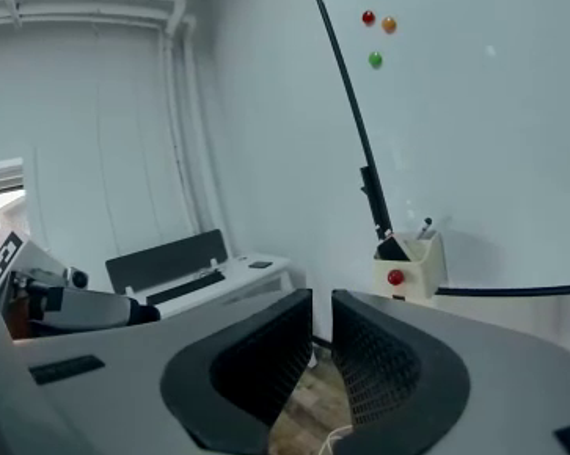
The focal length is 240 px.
pixel (485, 129) camera distance = 0.285 m
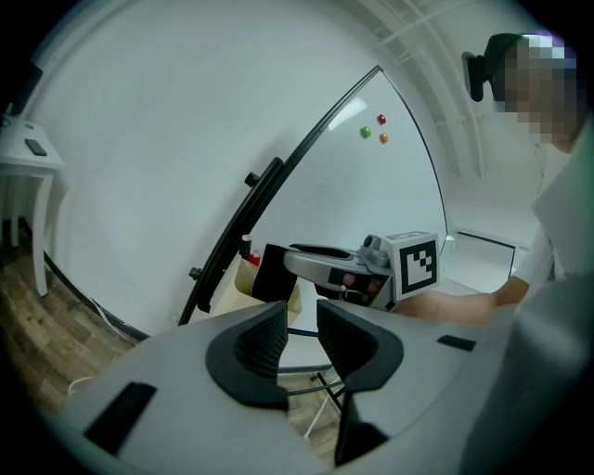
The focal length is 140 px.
pixel (338, 239) camera distance = 0.326 m
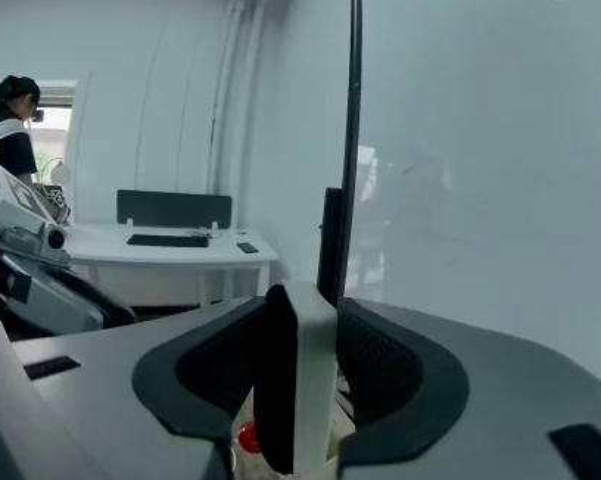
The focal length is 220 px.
pixel (308, 327) camera distance = 0.108 m
